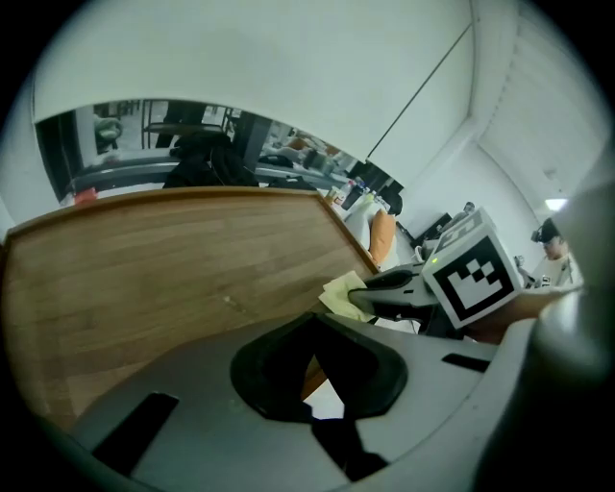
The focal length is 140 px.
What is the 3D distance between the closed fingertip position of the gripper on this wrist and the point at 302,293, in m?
0.078

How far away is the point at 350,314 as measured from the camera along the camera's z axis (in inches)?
7.31

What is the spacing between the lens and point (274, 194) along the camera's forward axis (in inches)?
10.54

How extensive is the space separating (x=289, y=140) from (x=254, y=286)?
60.84 inches

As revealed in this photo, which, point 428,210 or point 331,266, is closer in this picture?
point 331,266

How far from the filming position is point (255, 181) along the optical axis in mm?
674

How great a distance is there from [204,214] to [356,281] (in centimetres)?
23.6

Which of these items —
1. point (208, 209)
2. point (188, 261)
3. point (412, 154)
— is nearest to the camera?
point (188, 261)

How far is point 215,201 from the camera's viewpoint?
19.4 cm

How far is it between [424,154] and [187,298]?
7.886ft

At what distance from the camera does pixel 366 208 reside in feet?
3.362

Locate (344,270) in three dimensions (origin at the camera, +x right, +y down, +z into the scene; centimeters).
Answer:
(6.0, 4.8, 24.7)

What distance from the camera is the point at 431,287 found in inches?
3.64

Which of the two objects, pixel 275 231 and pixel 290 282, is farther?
pixel 275 231

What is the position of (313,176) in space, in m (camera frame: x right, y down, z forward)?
(0.029, -0.550, 1.125)

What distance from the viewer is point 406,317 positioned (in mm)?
133

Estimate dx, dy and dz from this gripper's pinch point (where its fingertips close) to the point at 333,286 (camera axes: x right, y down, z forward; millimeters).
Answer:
(27, 10, 95)

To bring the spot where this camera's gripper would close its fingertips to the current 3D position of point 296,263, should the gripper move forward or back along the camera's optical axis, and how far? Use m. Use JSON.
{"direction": "forward", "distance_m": 0.098}

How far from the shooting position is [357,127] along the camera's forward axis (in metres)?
0.687

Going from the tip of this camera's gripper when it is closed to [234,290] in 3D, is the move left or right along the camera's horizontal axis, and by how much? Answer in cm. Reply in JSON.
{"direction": "left", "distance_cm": 9.1}

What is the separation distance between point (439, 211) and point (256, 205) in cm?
326.4

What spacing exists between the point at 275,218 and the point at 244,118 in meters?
0.665

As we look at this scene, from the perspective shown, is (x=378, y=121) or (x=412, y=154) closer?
(x=378, y=121)

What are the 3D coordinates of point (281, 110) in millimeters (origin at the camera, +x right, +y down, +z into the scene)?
(-114, -521, 442)

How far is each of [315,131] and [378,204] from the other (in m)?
0.757

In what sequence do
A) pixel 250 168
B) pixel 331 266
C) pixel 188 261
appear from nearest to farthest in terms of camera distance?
pixel 188 261 → pixel 331 266 → pixel 250 168

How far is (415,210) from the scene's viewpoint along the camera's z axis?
2.330 m
